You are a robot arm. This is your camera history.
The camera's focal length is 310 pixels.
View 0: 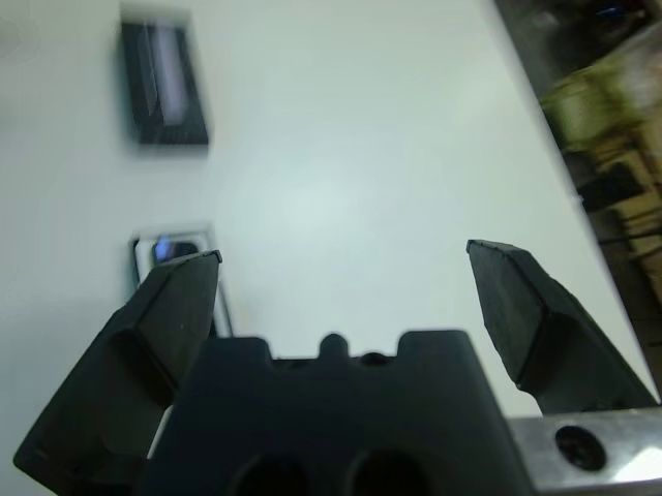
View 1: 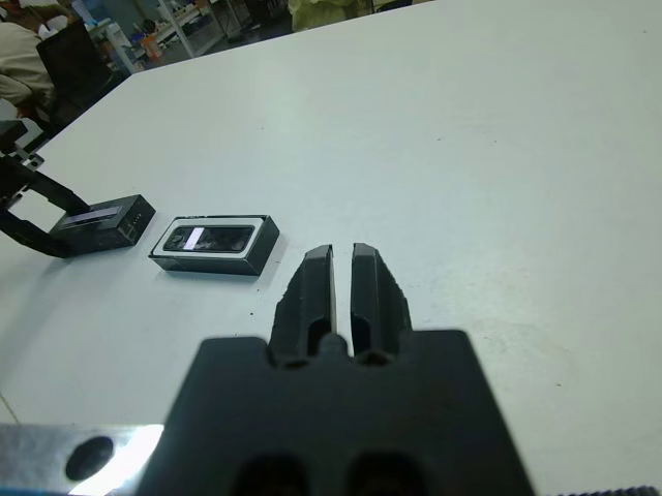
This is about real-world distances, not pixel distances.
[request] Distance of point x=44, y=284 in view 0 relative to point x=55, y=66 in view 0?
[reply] 174mm
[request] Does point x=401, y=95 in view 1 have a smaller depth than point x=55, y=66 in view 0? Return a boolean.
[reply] False
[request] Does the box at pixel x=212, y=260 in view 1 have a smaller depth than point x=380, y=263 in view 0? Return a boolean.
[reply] True
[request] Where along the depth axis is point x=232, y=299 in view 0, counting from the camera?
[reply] 232mm
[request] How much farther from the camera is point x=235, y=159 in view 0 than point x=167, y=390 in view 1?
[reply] 61mm
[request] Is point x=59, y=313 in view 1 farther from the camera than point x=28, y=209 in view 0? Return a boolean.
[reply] True
